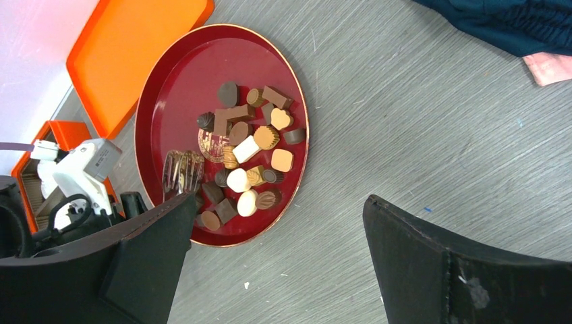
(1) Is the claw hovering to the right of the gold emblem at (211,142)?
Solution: Yep
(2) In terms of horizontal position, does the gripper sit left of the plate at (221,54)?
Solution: Nope
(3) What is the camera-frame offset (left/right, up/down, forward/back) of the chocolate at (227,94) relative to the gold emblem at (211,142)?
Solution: Right by 31 mm, up by 60 mm and back by 39 mm
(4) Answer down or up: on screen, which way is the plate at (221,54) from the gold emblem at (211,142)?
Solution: Up
